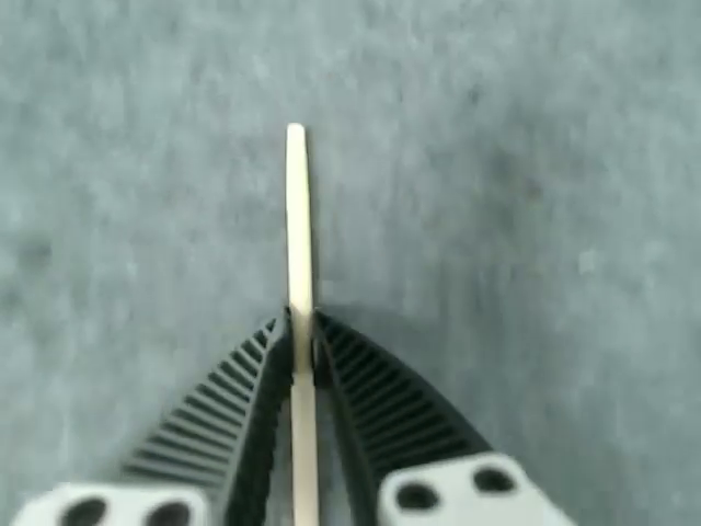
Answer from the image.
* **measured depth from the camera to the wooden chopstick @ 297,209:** 12.9 cm.
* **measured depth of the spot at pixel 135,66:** 13.1 cm.
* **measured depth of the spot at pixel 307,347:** 12.4 cm.
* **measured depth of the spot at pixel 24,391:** 11.7 cm.
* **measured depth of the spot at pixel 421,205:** 13.9 cm.
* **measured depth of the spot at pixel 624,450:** 14.1 cm.
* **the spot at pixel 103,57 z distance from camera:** 13.0 cm.
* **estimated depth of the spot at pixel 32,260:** 12.1 cm.
